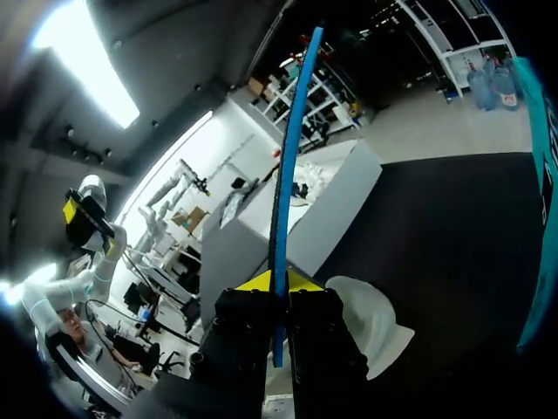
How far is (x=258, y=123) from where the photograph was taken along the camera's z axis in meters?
4.695

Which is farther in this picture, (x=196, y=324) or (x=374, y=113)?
(x=374, y=113)

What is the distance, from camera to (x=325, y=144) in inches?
141.79

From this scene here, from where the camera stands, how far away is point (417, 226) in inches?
8.67

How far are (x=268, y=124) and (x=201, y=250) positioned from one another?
4.362 m

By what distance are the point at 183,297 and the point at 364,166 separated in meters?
2.178

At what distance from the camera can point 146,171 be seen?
3.784 metres

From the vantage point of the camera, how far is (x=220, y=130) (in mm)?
4378

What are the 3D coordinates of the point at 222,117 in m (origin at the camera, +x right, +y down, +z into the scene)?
(-1.554, -2.365, 4.374)

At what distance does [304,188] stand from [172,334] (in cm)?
382.7

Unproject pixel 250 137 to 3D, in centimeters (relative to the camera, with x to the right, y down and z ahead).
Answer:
(-78.2, -176.6, 450.9)

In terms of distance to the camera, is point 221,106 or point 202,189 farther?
point 221,106

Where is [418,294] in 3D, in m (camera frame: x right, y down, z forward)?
(0.163, 0.105, 0.155)

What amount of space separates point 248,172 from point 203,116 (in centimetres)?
197.1

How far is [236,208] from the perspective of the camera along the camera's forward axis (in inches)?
50.59

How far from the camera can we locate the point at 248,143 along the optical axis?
4632 millimetres

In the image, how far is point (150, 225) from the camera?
120.5 centimetres

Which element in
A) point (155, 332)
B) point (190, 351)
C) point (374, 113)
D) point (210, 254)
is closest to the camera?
point (210, 254)

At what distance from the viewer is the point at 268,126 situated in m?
4.798

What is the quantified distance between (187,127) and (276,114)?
2.398 metres

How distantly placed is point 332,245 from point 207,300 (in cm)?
51.8

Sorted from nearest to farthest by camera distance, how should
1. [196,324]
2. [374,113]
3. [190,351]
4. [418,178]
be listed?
[418,178], [196,324], [190,351], [374,113]

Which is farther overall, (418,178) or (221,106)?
(221,106)
